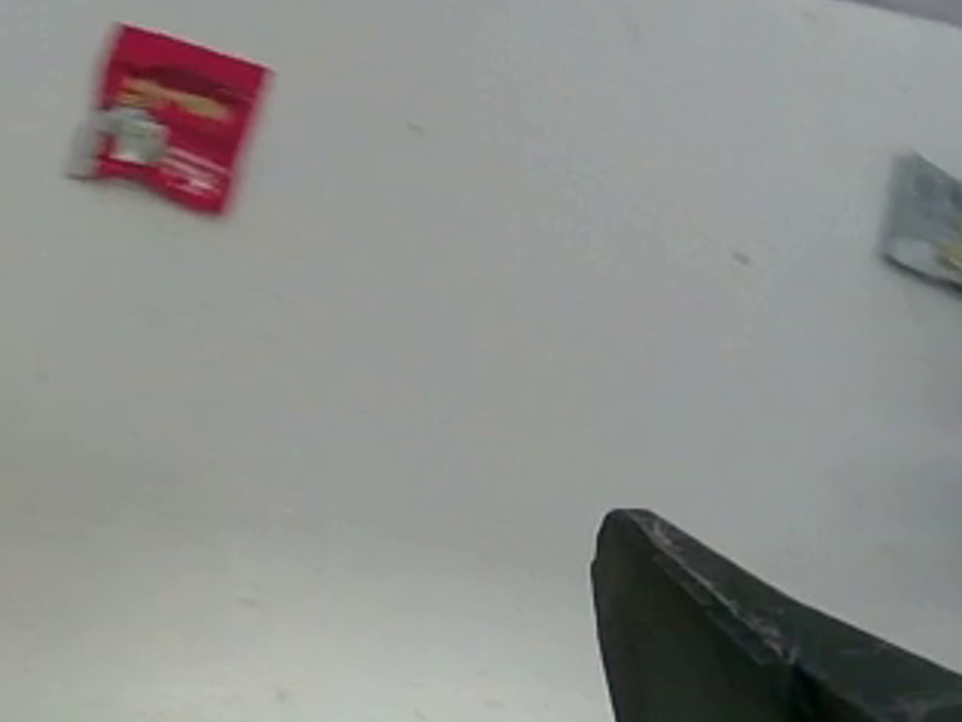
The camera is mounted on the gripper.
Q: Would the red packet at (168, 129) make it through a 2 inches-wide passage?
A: no
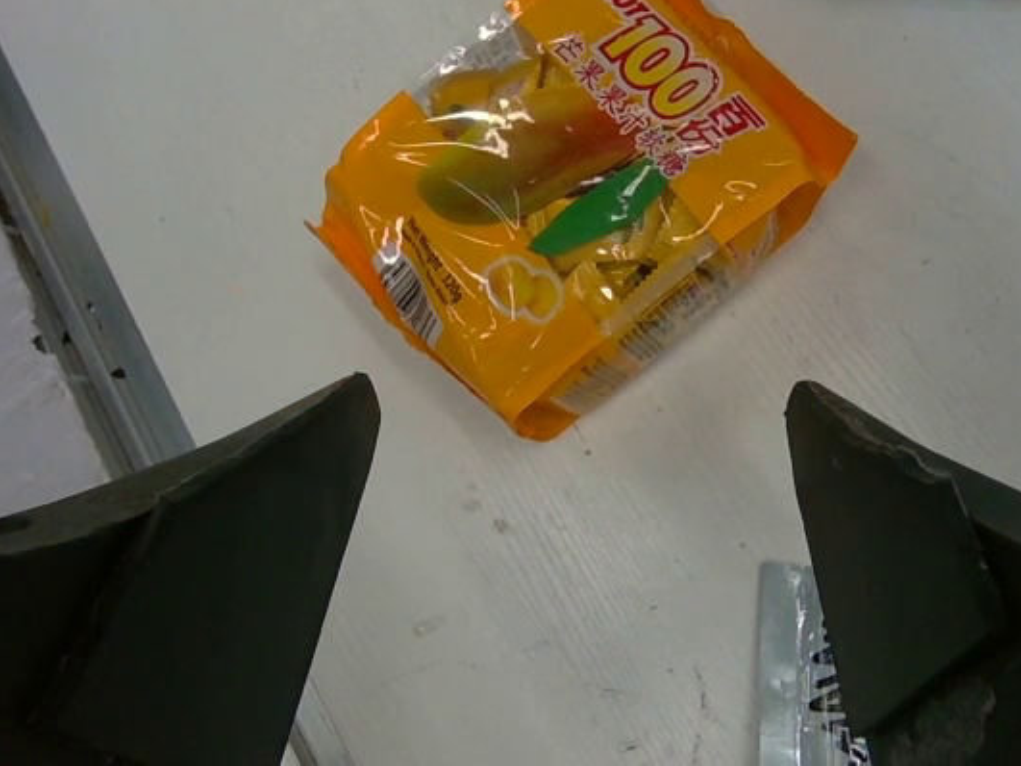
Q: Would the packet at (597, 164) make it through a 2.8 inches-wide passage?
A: no
